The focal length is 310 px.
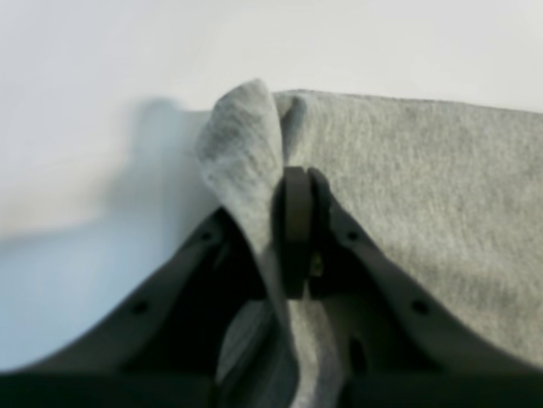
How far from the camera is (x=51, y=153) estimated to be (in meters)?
0.11

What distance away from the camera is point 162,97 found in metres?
0.12

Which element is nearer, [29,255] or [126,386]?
[126,386]

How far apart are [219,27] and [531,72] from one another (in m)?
0.14

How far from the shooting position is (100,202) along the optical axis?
107 mm

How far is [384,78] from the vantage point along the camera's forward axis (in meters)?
0.13

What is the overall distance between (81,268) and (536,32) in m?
0.22

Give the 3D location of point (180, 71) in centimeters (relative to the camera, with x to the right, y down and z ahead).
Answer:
(-3.5, -5.1, 11.9)

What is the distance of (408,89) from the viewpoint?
0.426 feet

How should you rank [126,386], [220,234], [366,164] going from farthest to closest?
[366,164] > [220,234] > [126,386]

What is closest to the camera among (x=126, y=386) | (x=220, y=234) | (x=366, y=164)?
(x=126, y=386)

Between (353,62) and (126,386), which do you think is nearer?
(126,386)

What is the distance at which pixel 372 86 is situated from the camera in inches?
5.04

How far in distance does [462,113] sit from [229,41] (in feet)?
0.34

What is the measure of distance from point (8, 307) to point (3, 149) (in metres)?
0.05

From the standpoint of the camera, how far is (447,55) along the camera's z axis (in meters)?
0.14

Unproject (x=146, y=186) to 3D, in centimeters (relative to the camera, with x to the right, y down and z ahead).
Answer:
(-4.4, -0.6, 11.0)

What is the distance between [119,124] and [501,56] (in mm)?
170

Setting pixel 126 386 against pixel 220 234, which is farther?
pixel 220 234

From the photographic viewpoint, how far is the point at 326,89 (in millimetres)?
125

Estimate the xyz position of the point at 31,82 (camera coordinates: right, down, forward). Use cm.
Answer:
(-8.5, -4.3, 11.2)

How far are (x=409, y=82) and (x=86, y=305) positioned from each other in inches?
5.87

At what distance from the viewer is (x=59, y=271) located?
10.1 cm
